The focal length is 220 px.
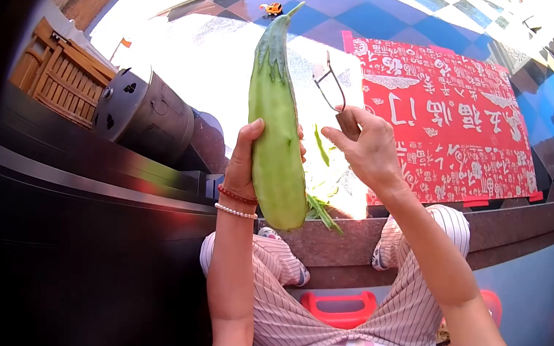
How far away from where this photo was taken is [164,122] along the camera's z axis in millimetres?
736

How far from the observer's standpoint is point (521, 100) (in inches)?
26.88

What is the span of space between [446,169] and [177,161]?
1098 mm

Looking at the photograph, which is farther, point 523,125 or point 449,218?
point 523,125

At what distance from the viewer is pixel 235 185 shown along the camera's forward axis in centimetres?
28.6

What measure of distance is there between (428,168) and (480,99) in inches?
21.63

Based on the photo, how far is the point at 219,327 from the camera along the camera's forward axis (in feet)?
0.858

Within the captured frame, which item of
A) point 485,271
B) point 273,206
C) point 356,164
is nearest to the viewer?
point 356,164

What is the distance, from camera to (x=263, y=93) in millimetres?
245

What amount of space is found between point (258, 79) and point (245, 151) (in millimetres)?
85

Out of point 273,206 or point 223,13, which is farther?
point 223,13

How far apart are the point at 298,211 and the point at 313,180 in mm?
514

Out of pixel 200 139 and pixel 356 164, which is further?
pixel 200 139

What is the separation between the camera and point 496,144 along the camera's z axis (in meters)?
0.664

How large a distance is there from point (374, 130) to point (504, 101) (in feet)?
4.083

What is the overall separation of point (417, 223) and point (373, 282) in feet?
1.890

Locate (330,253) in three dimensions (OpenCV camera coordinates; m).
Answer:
(0.168, 0.264, 0.681)

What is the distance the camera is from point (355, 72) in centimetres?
85.3

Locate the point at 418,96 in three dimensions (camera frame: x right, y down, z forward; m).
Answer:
(0.587, -0.342, 0.778)

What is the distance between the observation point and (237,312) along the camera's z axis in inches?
10.74

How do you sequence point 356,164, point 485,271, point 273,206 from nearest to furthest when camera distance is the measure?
point 356,164 → point 273,206 → point 485,271

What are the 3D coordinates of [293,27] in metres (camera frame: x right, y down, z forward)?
(0.044, -0.752, 0.990)

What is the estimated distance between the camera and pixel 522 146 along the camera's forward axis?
0.633 metres
